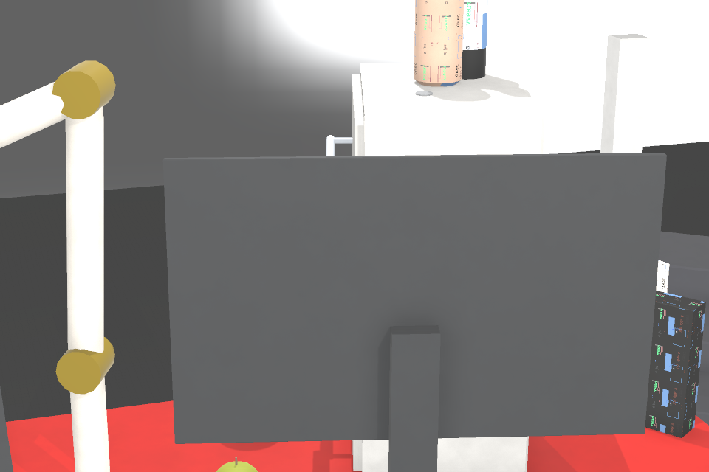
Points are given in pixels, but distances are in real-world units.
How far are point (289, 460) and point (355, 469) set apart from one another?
0.104m

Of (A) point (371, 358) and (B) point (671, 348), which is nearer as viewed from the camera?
(A) point (371, 358)

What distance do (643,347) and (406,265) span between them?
0.298 m

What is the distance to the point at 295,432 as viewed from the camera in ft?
5.190

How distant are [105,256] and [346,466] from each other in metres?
3.772

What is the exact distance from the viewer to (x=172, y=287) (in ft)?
4.975

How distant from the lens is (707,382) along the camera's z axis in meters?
3.105

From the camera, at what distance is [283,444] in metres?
1.871

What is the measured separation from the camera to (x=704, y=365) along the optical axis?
10.365ft

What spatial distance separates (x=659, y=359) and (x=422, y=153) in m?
0.509

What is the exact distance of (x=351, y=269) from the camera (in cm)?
152.2

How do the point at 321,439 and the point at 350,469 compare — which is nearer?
the point at 321,439

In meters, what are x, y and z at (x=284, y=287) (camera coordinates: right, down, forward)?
(-0.079, 0.058, 1.524)

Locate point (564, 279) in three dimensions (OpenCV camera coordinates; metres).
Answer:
(0.240, 0.049, 1.540)

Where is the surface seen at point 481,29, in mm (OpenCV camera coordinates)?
(171, -279, 1813)

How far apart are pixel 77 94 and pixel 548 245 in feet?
1.822

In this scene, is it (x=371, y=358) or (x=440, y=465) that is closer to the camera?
(x=371, y=358)

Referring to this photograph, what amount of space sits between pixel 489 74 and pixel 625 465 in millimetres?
563

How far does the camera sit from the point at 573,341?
1.565 metres

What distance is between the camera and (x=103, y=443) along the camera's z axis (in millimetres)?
1662

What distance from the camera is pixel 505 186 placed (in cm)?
150.1
